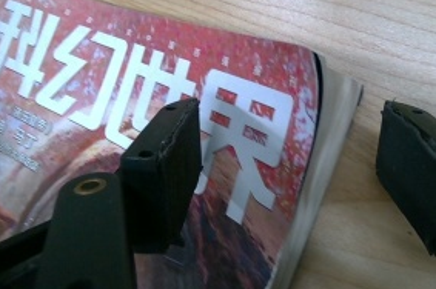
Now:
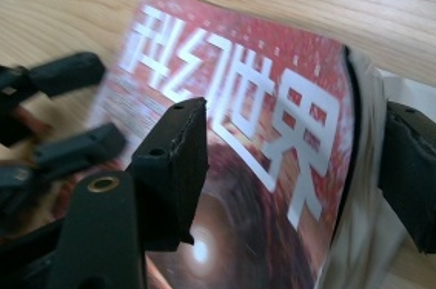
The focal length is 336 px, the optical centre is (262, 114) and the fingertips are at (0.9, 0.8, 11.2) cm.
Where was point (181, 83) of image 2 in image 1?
[60, 89]
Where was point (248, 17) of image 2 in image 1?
[150, 16]
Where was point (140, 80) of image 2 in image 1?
[7, 89]
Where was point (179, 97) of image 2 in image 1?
[58, 105]
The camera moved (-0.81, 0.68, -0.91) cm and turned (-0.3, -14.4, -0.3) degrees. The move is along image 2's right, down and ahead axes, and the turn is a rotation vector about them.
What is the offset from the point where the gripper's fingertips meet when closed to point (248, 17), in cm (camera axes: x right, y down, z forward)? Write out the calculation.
In image 1: (150, 16)
Lens distortion: small
With the camera's turn undone = (150, 16) rotated by (0.3, 14.4, 0.3) degrees = (239, 19)
Shift in x = 239 − 248 = -9 px, too small to triangulate
Depth ≈ 14.9 cm
Right of the camera = (x − centre x) × depth ÷ focal length = (248 − 262) × 14.9 ÷ 336 = -0.6 cm
Down from the camera = (y − centre y) × depth ÷ focal length = (17 − 114) × 14.9 ÷ 336 = -4.3 cm
From the fingertips = (right, down, depth) − fingertips = (-0.6, -4.3, 14.9) − (0.9, 0.8, 11.2) = (-1.5, -5.1, 3.7) cm
Between the fingers? no
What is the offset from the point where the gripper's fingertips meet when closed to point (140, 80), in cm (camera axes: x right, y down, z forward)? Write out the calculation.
In image 1: (7, 89)
Lens distortion: small, but the shift is too small to rely on once the turn is undone
Depth ≈ 19.1 cm
Right of the camera = (x − centre x) × depth ÷ focal length = (140 − 262) × 19.1 ÷ 336 = -6.9 cm
Down from the camera = (y − centre y) × depth ÷ focal length = (80 − 114) × 19.1 ÷ 336 = -1.9 cm
From the fingertips = (right, down, depth) − fingertips = (-6.9, -1.9, 19.1) − (0.9, 0.8, 11.2) = (-7.8, -2.7, 7.9) cm
Between the fingers? no
